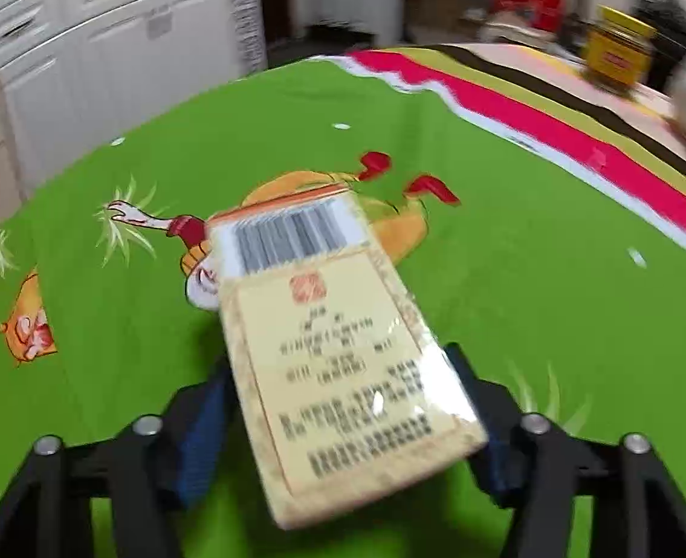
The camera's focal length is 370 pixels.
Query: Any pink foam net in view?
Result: no
Query: Locate the yellow barcoded carton and estimate the distance from the camera (inches).
Result: (338, 340), 3.7 inches
